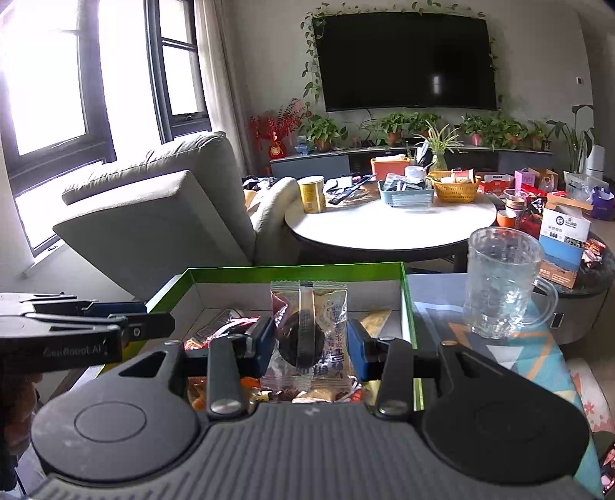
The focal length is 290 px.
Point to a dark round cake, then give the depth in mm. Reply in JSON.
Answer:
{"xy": [309, 331], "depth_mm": 136}

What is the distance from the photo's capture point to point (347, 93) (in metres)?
2.167

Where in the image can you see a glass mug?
[499,284]

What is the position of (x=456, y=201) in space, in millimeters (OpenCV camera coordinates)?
(506, -189, 886)

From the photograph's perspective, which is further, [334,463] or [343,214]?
[343,214]

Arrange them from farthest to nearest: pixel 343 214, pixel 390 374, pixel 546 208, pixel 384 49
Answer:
pixel 384 49
pixel 343 214
pixel 546 208
pixel 390 374

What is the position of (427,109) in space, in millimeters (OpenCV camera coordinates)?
(1024, -1283, 2114)

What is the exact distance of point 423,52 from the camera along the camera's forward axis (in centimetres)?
184.1

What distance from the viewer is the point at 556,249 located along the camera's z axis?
1.732ft

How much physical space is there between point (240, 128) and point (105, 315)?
2.379 meters

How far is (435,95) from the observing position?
2016mm

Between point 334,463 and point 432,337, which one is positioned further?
point 432,337

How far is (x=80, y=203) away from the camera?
1.943 feet

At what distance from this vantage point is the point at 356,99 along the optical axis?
217.9cm

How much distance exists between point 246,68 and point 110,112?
1457 mm

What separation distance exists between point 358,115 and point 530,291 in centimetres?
240.6

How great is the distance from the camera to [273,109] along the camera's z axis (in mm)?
2337

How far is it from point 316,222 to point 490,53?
2455 mm

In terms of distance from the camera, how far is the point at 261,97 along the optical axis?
2292mm
